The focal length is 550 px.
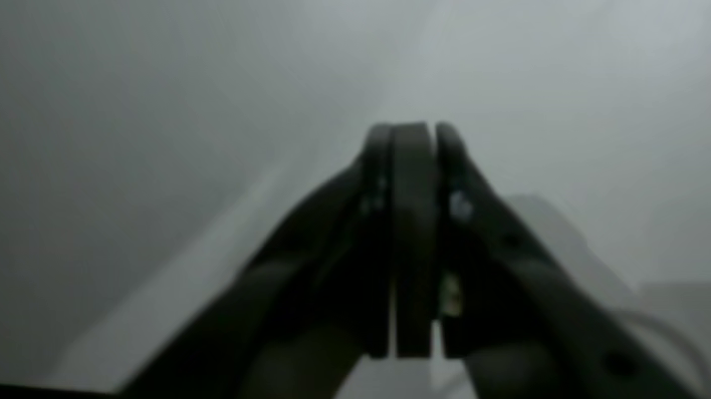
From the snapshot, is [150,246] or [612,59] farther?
[150,246]

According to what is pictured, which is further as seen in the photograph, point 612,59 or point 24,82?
point 24,82

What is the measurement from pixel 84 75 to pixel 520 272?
0.21 meters

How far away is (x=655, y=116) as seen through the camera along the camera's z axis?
15.7cm

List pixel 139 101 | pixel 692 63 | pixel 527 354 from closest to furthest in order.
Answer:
1. pixel 527 354
2. pixel 692 63
3. pixel 139 101

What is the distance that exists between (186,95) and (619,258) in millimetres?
165

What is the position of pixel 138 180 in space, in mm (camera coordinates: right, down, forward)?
(-86, -8, 227)

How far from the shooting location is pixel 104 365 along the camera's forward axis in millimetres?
249

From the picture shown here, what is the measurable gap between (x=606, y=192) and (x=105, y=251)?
0.20 metres

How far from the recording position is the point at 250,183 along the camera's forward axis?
209mm

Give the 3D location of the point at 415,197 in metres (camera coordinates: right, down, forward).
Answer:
(0.010, 0.000, 0.092)

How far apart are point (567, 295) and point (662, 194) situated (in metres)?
0.11

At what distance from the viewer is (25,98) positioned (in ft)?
0.79

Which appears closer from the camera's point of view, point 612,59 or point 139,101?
point 612,59

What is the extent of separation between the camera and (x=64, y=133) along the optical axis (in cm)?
23.6

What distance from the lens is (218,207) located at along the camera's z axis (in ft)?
0.71

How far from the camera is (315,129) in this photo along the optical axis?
0.20 metres

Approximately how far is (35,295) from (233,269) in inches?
4.01

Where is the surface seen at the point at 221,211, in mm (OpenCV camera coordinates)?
(-51, 4, 216)

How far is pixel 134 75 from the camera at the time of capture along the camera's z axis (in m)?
0.22

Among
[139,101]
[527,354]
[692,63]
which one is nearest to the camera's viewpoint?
[527,354]

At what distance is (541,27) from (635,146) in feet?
0.15

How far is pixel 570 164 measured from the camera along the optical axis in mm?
168
